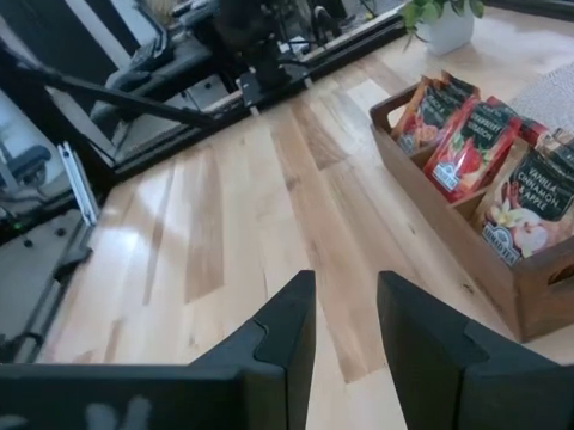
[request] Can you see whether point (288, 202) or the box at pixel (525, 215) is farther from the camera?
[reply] Point (288, 202)
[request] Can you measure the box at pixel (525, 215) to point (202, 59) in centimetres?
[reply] 96.9 cm
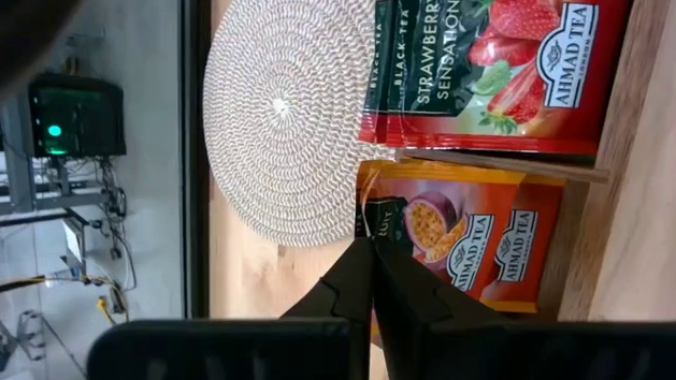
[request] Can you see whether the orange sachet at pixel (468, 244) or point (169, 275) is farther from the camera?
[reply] Point (169, 275)
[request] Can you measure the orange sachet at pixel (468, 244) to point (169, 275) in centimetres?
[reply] 235.1 cm
